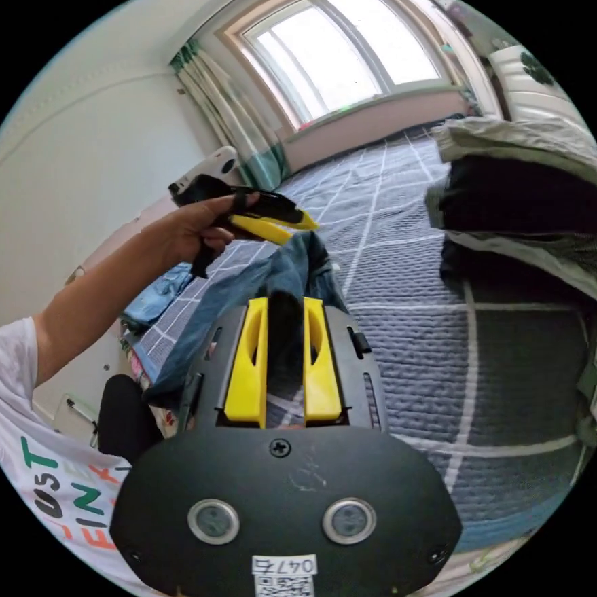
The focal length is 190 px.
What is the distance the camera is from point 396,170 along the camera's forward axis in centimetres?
72.2

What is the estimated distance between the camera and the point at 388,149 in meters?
1.19

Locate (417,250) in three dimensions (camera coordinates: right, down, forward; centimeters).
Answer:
(23.2, -9.5, 32.4)

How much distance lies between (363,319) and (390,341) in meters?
0.06

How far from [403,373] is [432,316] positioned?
0.09 metres

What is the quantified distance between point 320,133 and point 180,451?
248.9 cm

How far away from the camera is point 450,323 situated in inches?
8.01

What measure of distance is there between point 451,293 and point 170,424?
1.914 feet

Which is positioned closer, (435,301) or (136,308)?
(435,301)

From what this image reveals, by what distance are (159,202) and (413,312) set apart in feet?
7.16

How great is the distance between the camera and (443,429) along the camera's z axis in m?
0.13

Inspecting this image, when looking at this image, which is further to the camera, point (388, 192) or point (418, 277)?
point (388, 192)

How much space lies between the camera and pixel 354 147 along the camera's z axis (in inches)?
64.40

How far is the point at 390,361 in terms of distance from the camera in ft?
0.71

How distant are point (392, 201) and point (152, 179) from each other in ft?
7.32

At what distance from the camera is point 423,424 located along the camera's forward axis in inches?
5.76

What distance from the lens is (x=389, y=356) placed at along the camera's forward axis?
221mm

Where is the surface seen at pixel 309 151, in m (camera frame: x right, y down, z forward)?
(0.137, -1.739, 1.862)

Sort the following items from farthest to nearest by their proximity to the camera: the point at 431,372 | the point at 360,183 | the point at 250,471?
1. the point at 360,183
2. the point at 431,372
3. the point at 250,471

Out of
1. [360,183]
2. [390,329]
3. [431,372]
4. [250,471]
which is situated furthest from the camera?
[360,183]

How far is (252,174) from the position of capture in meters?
2.05

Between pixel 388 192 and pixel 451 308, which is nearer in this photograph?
pixel 451 308

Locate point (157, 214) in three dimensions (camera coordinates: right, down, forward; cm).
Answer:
(-136.0, -82.8, 144.0)
